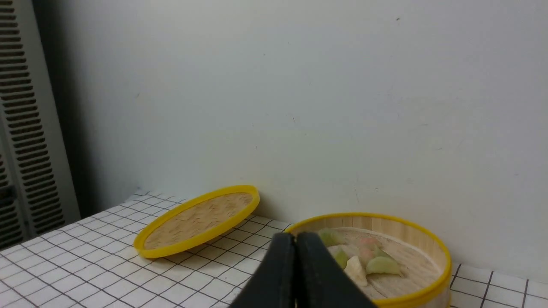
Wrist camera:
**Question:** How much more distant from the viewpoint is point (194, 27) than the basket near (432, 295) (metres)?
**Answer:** 0.321 m.

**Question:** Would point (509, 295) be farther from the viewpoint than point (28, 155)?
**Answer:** Nope.

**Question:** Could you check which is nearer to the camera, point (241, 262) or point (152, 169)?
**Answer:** Point (241, 262).

